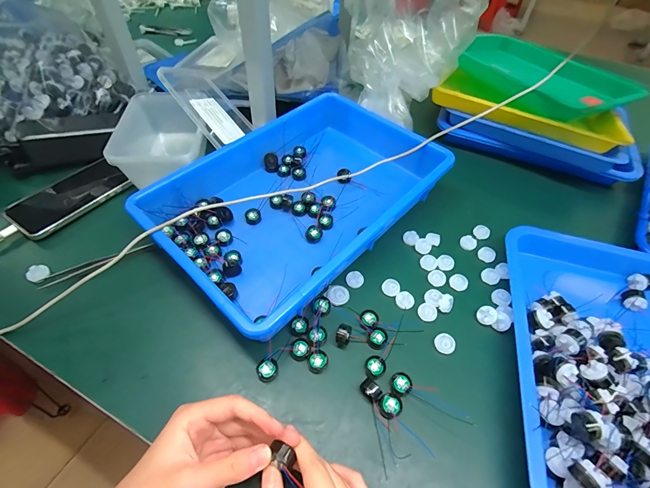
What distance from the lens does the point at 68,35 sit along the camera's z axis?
1.902ft

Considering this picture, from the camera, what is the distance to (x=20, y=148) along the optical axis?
0.459 meters

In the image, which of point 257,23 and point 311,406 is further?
point 257,23

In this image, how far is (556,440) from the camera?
293mm

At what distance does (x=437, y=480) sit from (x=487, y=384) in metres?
0.103

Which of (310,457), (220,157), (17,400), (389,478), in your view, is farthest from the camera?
(17,400)

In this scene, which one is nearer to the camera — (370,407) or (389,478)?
(389,478)

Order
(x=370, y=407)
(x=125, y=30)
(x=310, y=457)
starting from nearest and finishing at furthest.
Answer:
(x=310, y=457)
(x=370, y=407)
(x=125, y=30)

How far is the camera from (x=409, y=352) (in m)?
0.350

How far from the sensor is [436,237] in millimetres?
451

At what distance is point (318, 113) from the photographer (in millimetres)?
551

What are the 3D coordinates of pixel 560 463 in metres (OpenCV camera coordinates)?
(0.200, 0.187, 0.280)

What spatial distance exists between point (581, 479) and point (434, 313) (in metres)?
0.177

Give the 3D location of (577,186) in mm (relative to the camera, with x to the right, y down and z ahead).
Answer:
(437, -99, 568)

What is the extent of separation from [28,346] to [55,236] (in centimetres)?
15.3

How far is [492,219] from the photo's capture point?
49.3cm

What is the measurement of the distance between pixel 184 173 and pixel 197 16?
868mm

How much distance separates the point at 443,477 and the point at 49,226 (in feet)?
1.689

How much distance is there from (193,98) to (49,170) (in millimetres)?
234

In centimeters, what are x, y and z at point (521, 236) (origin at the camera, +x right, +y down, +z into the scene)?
(25.7, -1.0, 43.0)

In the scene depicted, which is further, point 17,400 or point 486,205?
point 17,400

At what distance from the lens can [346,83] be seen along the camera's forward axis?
57.8 centimetres

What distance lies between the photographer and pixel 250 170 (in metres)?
0.497
